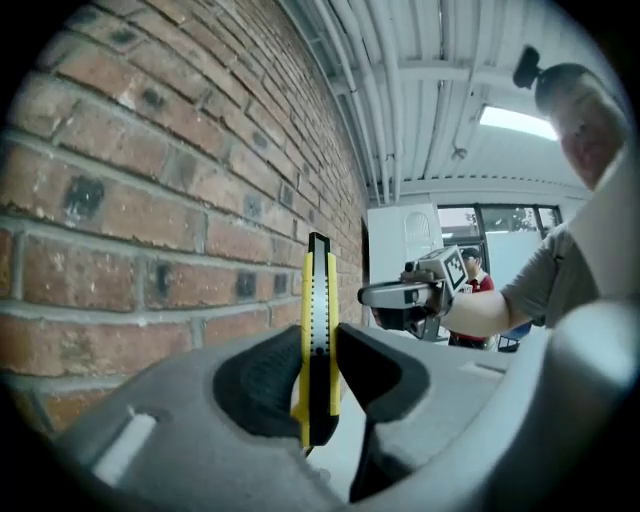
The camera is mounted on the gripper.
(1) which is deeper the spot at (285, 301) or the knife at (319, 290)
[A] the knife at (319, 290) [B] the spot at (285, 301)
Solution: [B]
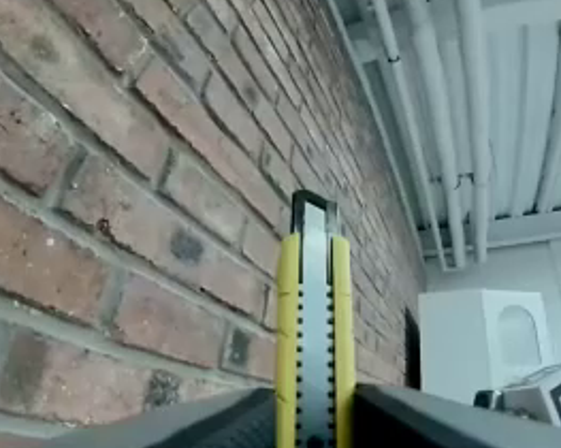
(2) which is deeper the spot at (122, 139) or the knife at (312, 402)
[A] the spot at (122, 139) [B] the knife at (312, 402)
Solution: [A]
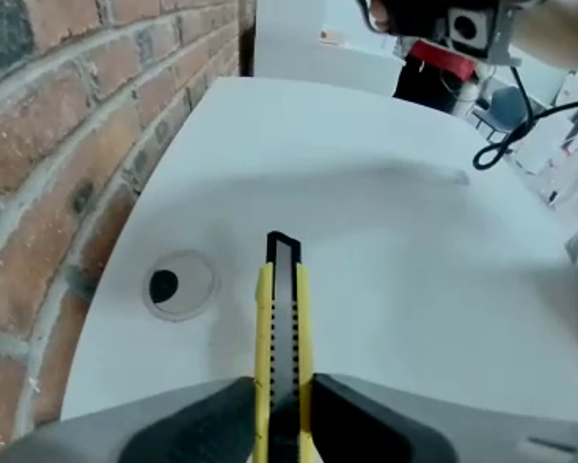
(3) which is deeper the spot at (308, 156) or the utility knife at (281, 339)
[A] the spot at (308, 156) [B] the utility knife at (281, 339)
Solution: [A]
